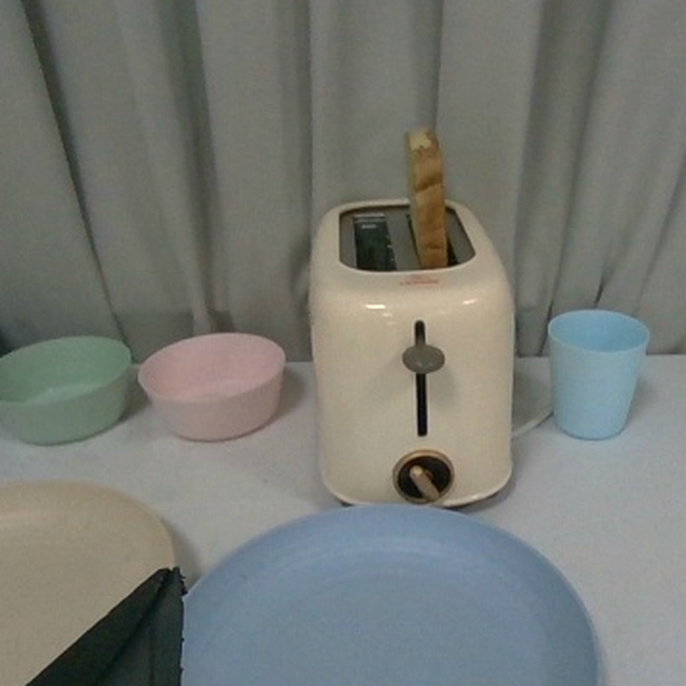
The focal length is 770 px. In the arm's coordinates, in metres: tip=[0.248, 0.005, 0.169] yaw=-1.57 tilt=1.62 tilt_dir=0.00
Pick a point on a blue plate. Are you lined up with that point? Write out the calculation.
Blue plate: pixel (380, 671)
Where the gripper would land if lowered straight down: below the image
Offset right in the image ≈ -0.026 m
Offset up in the image ≈ 0.214 m
Image right, in the arm's axes = (cos(yaw), sin(yaw)) = (cos(-1.57), sin(-1.57)) = (0.001, -1.000)
Image up, in the arm's axes = (-sin(yaw), cos(yaw)) = (1.000, 0.001)
Move = offset right · image right + offset up · image up = -0.026 · (0.001, -1.000) + 0.214 · (1.000, 0.001) = (0.214, 0.026) m
Target = tip + move = (0.248, 0.005) + (0.214, 0.026) = (0.462, 0.031) m
Length of the move = √(0.214² + 0.026²) = 0.216 m
Lined up (within 0.02 m)? 0.216 ≥ 0.02, so no
